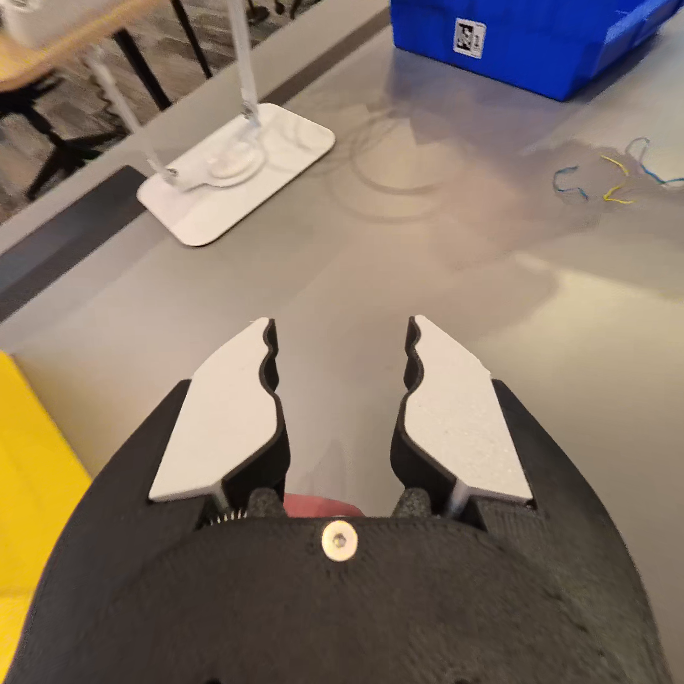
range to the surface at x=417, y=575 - 45 mm
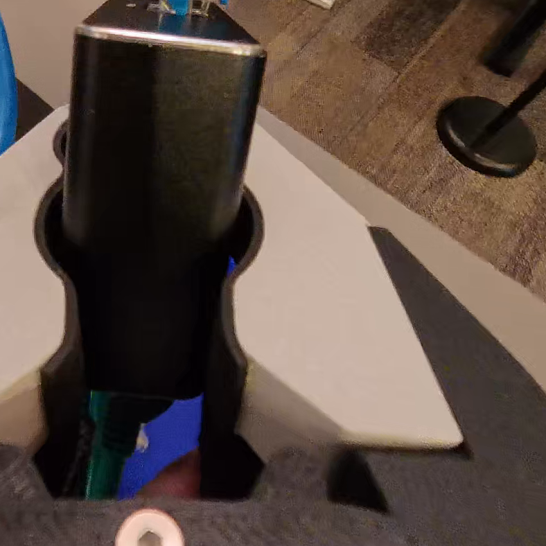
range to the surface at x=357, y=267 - 92 mm
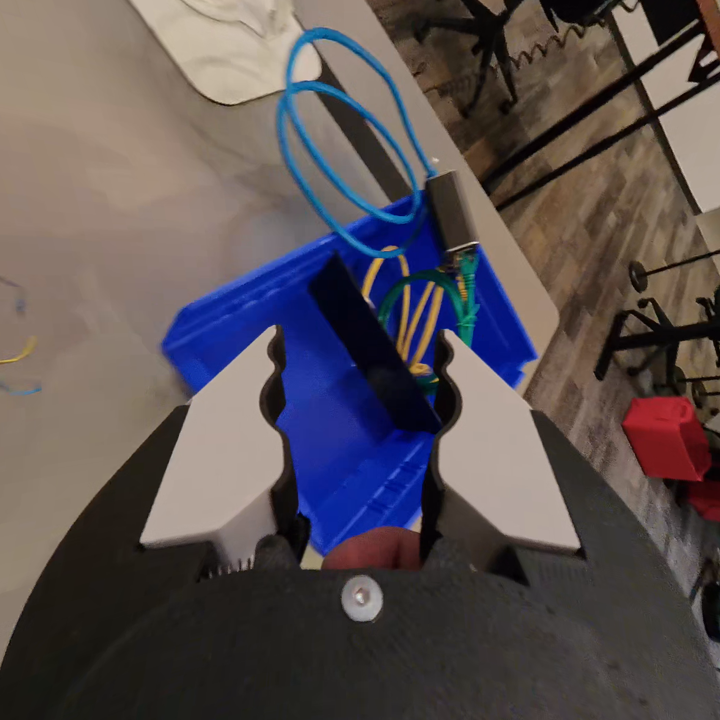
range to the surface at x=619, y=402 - 2134 mm
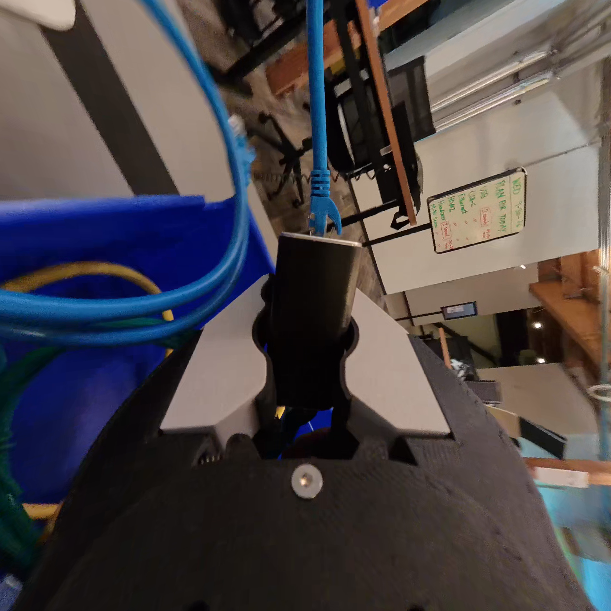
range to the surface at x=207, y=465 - 52 mm
